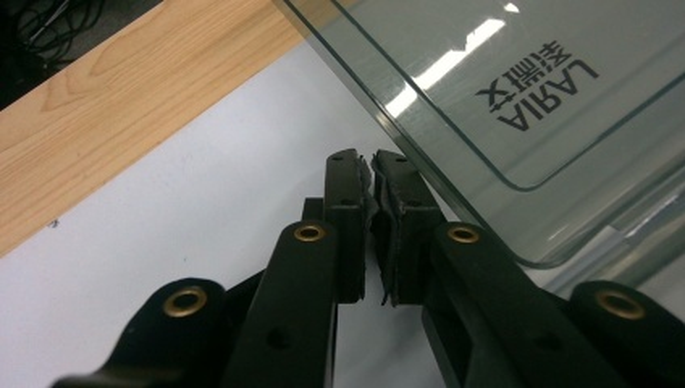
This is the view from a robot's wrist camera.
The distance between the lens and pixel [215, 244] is 12 cm.
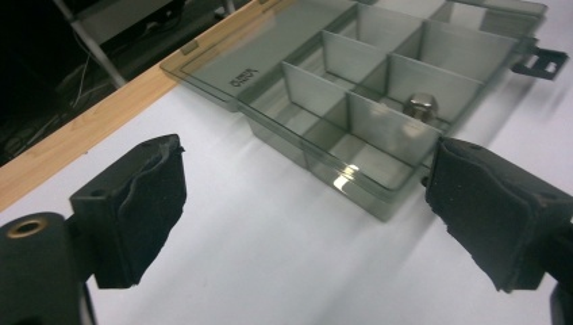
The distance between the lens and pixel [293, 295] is 17 cm.
